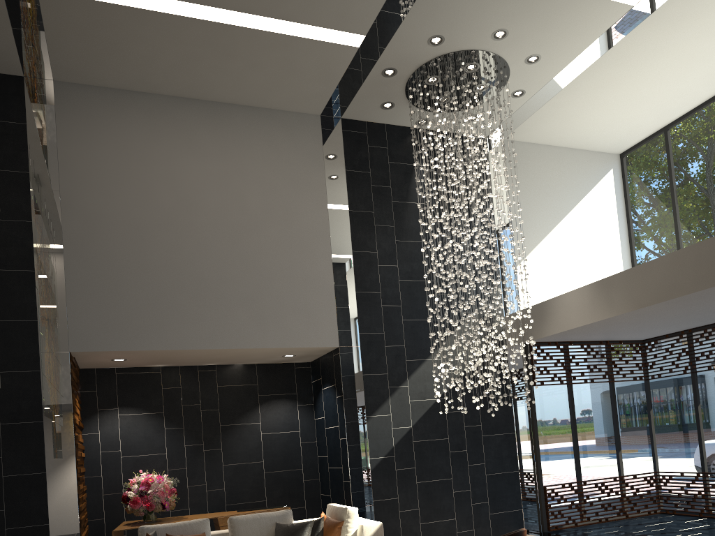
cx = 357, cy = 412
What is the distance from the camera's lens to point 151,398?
8234 mm

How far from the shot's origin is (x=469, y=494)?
8.45 metres

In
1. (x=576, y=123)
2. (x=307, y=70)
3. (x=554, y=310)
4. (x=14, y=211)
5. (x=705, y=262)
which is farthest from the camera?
(x=576, y=123)

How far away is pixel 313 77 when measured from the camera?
723 centimetres

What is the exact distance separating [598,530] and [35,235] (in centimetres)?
810

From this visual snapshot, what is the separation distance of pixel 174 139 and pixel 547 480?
6854mm

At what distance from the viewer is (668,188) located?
362 inches

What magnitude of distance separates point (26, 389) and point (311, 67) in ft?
16.0

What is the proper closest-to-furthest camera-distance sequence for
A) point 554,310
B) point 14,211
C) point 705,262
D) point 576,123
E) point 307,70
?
point 705,262
point 14,211
point 307,70
point 554,310
point 576,123

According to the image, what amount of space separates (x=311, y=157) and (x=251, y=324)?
244cm

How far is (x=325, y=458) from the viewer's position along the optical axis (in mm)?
8689

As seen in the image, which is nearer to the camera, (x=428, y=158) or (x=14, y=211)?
(x=14, y=211)

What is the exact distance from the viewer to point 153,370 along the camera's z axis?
27.1 ft

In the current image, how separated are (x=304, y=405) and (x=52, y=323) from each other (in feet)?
11.8

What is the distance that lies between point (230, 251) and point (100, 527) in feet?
13.0

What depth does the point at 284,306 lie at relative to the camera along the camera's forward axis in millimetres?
7675

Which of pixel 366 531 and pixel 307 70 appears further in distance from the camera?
pixel 307 70

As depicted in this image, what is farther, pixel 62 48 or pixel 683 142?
pixel 683 142

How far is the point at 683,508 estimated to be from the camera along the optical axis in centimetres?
919

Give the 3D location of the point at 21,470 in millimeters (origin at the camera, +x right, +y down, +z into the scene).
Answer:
(-3602, 625, 6464)

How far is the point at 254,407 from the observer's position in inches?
344

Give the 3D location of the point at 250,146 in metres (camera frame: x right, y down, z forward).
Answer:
(-1.37, -3.39, 7.67)

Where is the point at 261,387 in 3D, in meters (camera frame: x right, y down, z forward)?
(-1.40, -0.36, 8.80)
